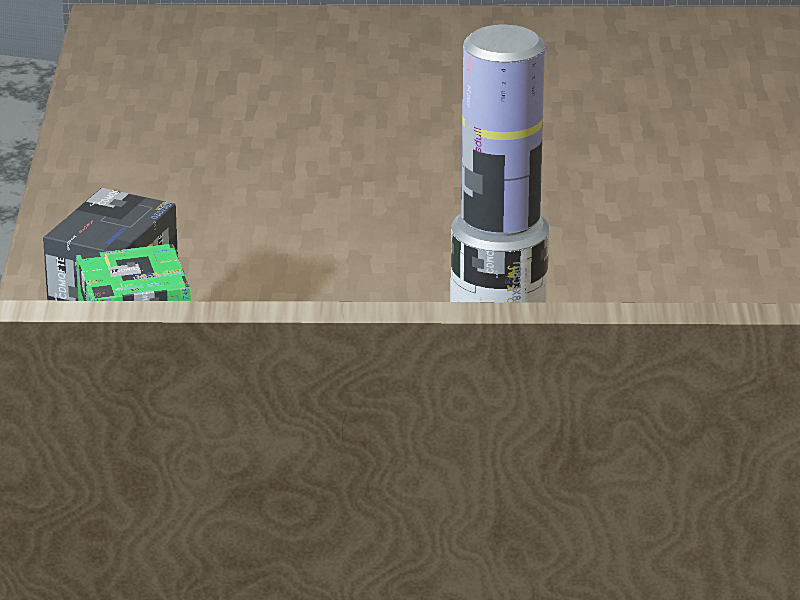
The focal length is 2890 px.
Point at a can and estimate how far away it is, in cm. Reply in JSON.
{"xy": [502, 129], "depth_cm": 188.9}
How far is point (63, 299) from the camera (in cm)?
223.9
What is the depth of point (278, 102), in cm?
283.6
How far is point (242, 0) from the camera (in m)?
3.039
